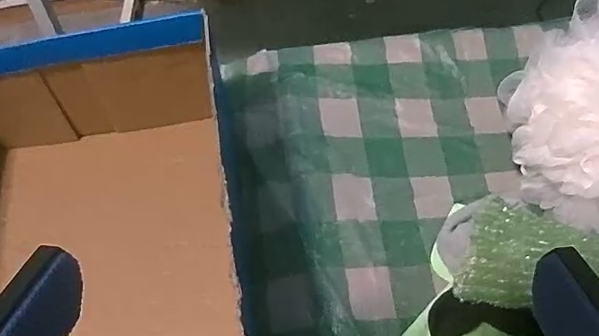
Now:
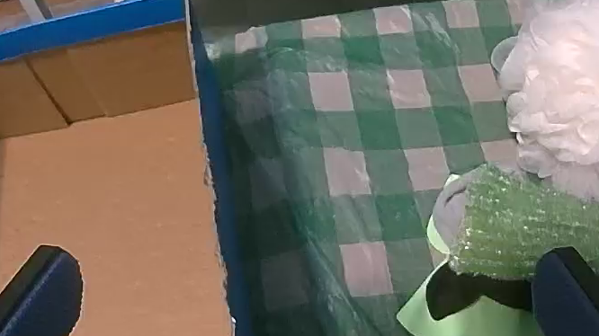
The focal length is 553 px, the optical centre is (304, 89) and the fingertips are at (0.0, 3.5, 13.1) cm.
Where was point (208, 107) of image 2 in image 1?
[224, 130]
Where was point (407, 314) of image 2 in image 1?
out of view
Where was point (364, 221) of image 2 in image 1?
[370, 246]
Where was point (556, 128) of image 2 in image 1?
[560, 161]
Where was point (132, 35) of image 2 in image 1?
[148, 54]
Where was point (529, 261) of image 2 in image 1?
[531, 285]
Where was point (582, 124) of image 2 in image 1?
[585, 158]
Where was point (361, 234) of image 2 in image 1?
[366, 259]
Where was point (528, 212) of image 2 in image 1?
[531, 243]
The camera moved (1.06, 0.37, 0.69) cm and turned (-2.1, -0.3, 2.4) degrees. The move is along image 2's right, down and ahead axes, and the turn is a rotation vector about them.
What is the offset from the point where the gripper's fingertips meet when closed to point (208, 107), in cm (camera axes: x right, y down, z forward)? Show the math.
Same point in image 1: (224, 130)
Lens distortion: small
With the camera's turn undone = (224, 130) rotated by (2.1, 0.3, -2.4) degrees = (228, 113)
Shift in x = 228 − 208 = 20 px
Pixels from centre = 228 − 304 = -76 px
Depth = (focal length × move right − pixels from centre × move ahead) ÷ shift = (553 × 1.06 − (-76) × 0.69) ÷ 20 = (586.18 − (-52.44)) ÷ 20 = 638.62 ÷ 20 = 31.9 cm
Right of the camera = (x − centre x) × depth ÷ focal length = (208 − 304) × 31.9 ÷ 553 = -5.5 cm
Down from the camera = (y − centre y) × depth ÷ focal length = (107 − 89) × 31.9 ÷ 553 = 1.0 cm
Offset = (right, down, depth) − fingertips = (-5.5, 1.0, 31.9) − (0.0, 3.5, 13.1) = (-5.5, -2.5, 18.8) cm
Would the fingertips close on that exact spot? no
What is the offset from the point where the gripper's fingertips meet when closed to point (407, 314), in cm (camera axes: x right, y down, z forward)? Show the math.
Same point in image 1: out of view, so can't triangulate
Estimated depth ≈ 30.8 cm
Right of the camera ≈ 6.2 cm
Down from the camera ≈ 13.5 cm
Offset = (right, down, depth) − fingertips = (6.2, 13.5, 30.8) − (0.0, 3.5, 13.1) = (6.2, 10.0, 17.7) cm
Would the fingertips close on that exact spot? no
